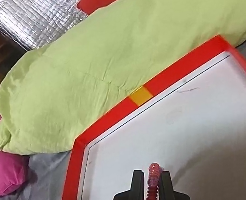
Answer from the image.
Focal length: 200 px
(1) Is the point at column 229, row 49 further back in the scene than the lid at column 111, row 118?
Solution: no
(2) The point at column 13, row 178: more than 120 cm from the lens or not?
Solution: no
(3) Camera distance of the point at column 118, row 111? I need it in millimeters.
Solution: 275 mm
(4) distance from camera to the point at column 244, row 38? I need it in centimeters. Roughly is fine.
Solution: 19 cm
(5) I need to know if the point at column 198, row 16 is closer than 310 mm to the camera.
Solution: yes
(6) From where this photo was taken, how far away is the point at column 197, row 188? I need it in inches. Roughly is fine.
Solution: 5 in
